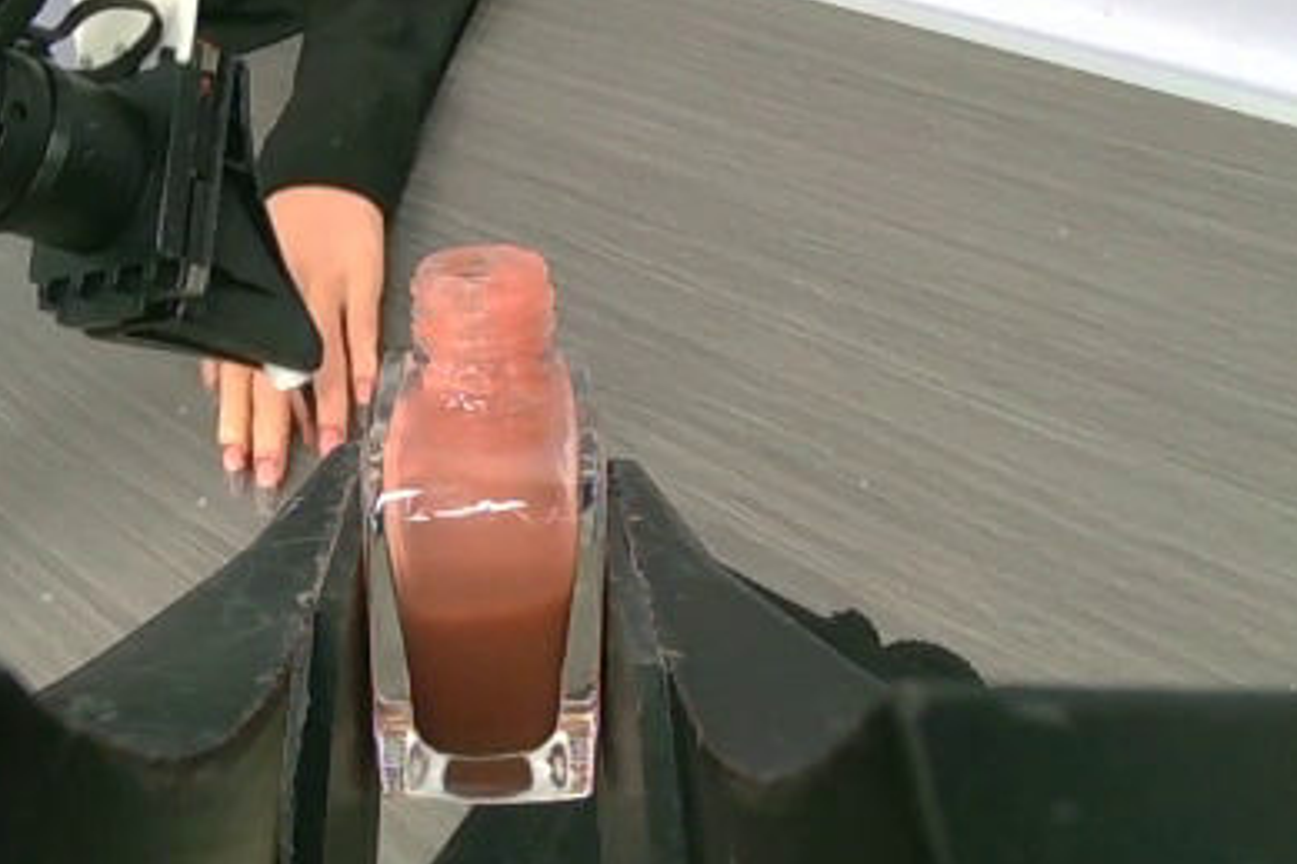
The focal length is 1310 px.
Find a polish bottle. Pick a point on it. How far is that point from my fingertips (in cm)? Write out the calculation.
Where the fingertips would meet: at (497, 493), depth ≈ 14.9 cm
Polish bottle: at (485, 468), depth ≈ 10.7 cm
Ahead = object depth - fingertip depth = 10.7 - 14.9 = -4.2 cm
Right of the fingertips ≈ 0.0 cm
Down from the fingertips ≈ -0.7 cm
Straight-line distance = sqrt(ahead^2 + right^2 + down^2) = sqrt((-4.2)^2 + 0.0^2 + (-0.7)^2) = 4.3 cm
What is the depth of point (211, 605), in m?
0.097
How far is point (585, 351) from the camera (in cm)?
56.8
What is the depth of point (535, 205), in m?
0.639
